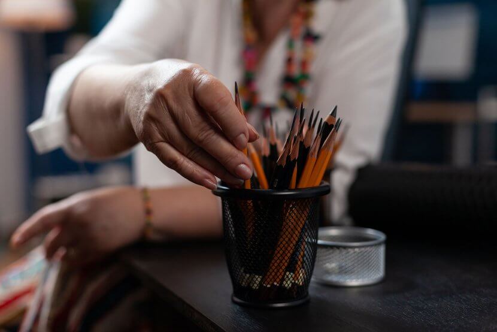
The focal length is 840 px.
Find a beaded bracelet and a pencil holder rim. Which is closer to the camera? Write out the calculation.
Beaded bracelet: pixel (147, 213), depth ≈ 95.9 cm
Pencil holder rim: pixel (273, 193), depth ≈ 67.0 cm
Compare the depths: 67.0 < 95.9
Answer: pencil holder rim
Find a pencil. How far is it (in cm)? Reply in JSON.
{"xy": [241, 109], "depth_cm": 68.0}
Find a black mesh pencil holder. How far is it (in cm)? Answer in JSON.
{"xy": [270, 243], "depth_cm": 68.6}
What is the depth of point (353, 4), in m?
1.209
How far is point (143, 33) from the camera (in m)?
1.123
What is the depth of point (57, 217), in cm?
94.9
